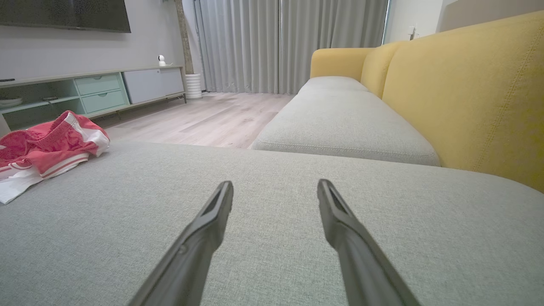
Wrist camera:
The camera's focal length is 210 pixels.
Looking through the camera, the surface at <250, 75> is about 3709 mm away.
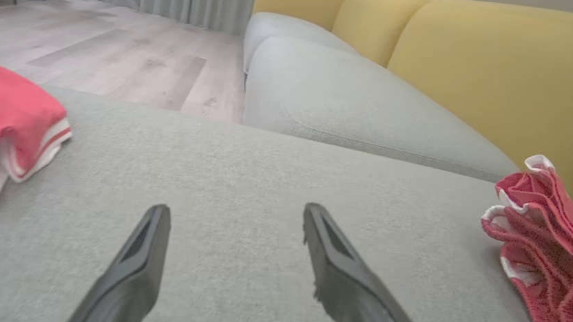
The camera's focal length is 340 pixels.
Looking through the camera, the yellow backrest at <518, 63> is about 948 mm away.
